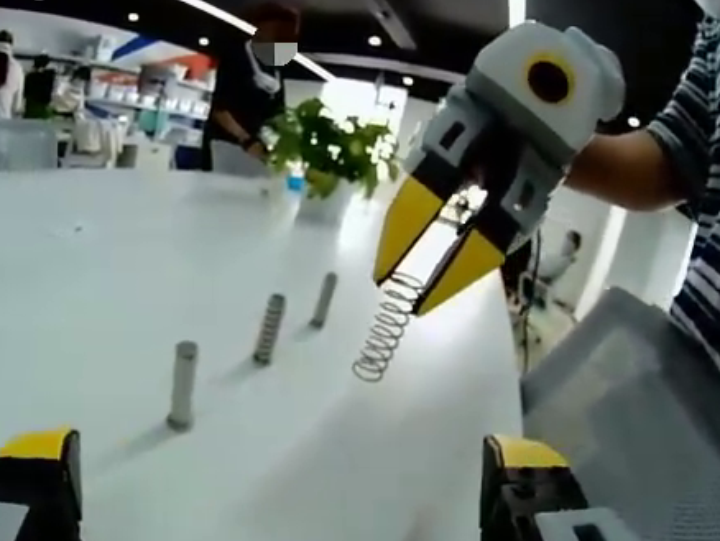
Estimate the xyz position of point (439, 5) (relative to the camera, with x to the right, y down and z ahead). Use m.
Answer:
(1.037, -2.837, 2.940)

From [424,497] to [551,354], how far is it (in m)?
0.28

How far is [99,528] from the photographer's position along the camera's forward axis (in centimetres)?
8.9

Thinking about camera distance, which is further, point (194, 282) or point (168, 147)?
point (168, 147)

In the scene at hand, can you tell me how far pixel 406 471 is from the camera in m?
0.20

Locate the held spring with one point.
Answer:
(383, 337)

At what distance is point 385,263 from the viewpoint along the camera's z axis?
0.470 ft

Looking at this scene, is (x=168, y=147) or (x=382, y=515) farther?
(x=168, y=147)

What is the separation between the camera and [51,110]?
185.6cm

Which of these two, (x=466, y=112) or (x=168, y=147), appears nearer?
(x=466, y=112)

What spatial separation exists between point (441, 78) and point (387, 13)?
147.0cm

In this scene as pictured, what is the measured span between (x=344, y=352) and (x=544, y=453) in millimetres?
248

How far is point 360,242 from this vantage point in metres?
0.81

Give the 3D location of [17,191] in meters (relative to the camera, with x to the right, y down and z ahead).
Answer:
(-0.682, -0.171, 0.437)

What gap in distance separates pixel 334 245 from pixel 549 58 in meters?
0.59

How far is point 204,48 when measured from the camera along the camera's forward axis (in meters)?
4.19

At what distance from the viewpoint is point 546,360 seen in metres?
0.38

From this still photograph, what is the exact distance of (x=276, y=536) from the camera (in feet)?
0.43
